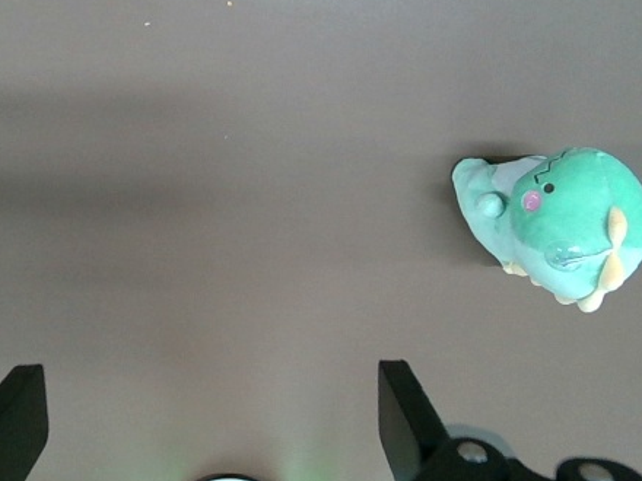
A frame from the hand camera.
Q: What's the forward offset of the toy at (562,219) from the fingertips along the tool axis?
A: 27.1 cm
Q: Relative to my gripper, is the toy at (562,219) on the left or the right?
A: right
